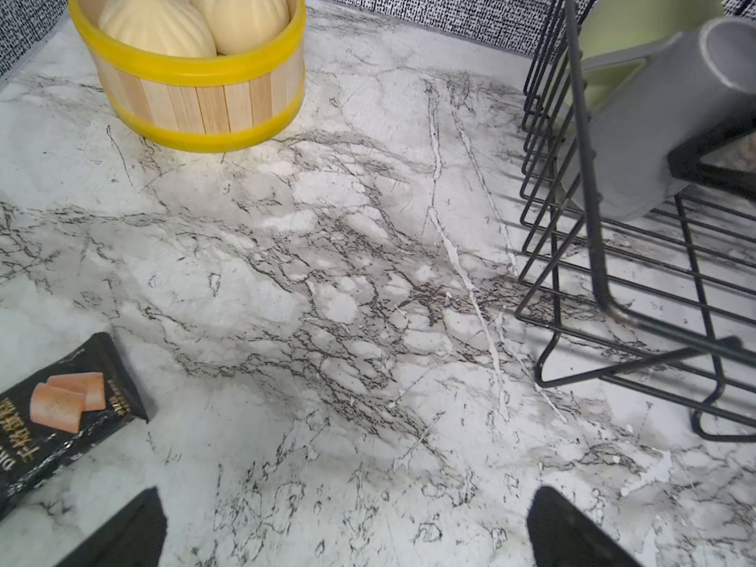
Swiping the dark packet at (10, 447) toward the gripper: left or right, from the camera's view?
Right
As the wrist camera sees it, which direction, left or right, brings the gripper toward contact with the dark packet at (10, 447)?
Left
